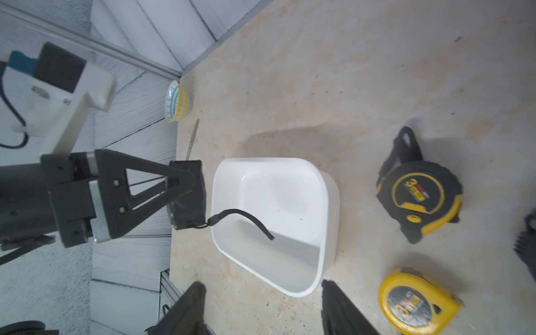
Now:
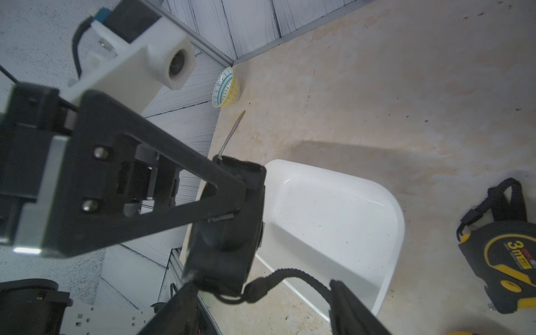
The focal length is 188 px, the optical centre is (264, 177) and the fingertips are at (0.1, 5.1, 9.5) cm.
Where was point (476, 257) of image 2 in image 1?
[388, 202]
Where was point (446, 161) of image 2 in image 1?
[361, 124]
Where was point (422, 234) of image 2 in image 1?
[355, 194]
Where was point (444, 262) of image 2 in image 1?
[374, 214]
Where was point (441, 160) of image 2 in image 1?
[357, 125]
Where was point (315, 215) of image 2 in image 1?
[272, 201]
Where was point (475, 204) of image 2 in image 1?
[386, 156]
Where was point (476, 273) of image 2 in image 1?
[391, 216]
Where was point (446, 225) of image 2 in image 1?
[370, 180]
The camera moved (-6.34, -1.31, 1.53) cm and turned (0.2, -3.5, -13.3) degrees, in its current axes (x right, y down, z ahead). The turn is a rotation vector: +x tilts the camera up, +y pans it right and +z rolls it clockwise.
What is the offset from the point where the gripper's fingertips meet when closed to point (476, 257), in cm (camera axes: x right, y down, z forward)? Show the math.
Same point in image 1: (388, 202)
Lens distortion: small
With the camera's turn undone = (388, 202) rotated by (-0.2, 3.5, 13.3) degrees = (395, 234)
Shift in x = 395 − 476 = -81 px
Pixels from centre = 395 − 264 = 131 px
Depth = (focal length × move right − pixels from centre × move ahead) / shift = (188 × (-6.34) − 131 × 1.53) / (-81) = (-1191.92 − 200.43) / (-81) = -1392.35 / (-81) = 17.2 cm
Right of the camera ≈ 19.5 cm
Down from the camera ≈ 6.8 cm
Offset = (right, down, depth) − fingertips = (19.5, 6.8, 17.2) − (0.1, 5.1, 9.5) = (19.4, 1.7, 7.7) cm
Between the fingers? no
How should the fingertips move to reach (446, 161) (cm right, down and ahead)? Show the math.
Same point in image 1: (361, 124)
Lens distortion: small
With the camera's turn undone = (361, 124) rotated by (-0.2, 3.5, 13.3) degrees = (386, 149)
Shift in x = 386 − 446 = -60 px
Pixels from centre = 386 − 264 = 122 px
Depth = (focal length × move right − pixels from centre × move ahead) / shift = (188 × (-6.34) − 122 × 1.53) / (-60) = (-1191.92 − 186.66) / (-60) = -1378.58 / (-60) = 23.0 cm
Right of the camera = (x − centre x) × depth / focal length = (446 − 264) × 23.0 / 188 = 22.3 cm
Down from the camera = (y − centre y) × depth / focal length = (161 − 177) × 23.0 / 188 = -2.0 cm
Offset = (right, down, depth) − fingertips = (22.3, -2.0, 23.0) − (0.1, 5.1, 9.5) = (22.2, -7.1, 13.5) cm
Between the fingers? no
